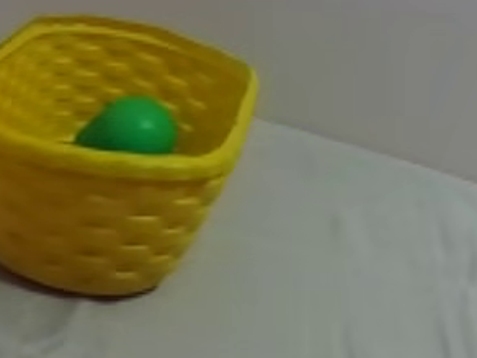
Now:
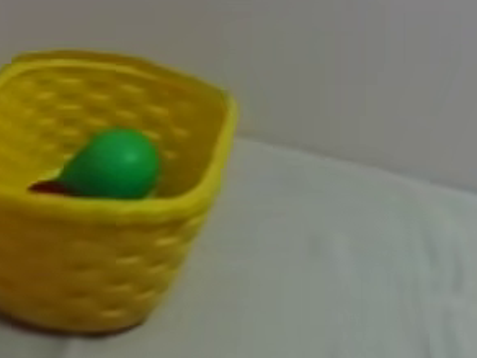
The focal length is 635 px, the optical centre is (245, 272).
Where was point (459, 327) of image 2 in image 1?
[474, 315]
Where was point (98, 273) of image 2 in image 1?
[113, 231]
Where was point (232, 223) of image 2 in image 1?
[247, 199]
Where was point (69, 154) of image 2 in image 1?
[83, 121]
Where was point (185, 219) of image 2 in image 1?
[206, 180]
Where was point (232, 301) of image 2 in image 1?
[246, 274]
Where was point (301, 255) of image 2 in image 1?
[316, 234]
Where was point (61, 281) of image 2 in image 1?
[73, 238]
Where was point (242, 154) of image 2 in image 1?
[258, 134]
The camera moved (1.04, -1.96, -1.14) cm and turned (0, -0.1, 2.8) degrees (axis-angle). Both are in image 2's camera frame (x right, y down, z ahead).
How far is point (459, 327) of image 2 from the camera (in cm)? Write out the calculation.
In image 1: (474, 315)
Lens distortion: too large to triangulate
Depth by eye ≈ 47.2 cm
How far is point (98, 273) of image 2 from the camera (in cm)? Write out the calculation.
In image 1: (113, 231)
Lens distortion: small
Without the rotation = (113, 231) rotated by (0, 0.1, -2.8) degrees = (112, 237)
Parallax in y = 237 − 273 = -36 px
Pixels from centre = 237 − 272 = -35 px
Depth = (focal length × move down − pixels from centre × move ahead) ÷ parallax = (635 × (-1.96) − (-35) × (-1.14)) ÷ (-36) = (-1244.6 − 39.9) ÷ (-36) = -1284.5 ÷ (-36) = 35.7 cm
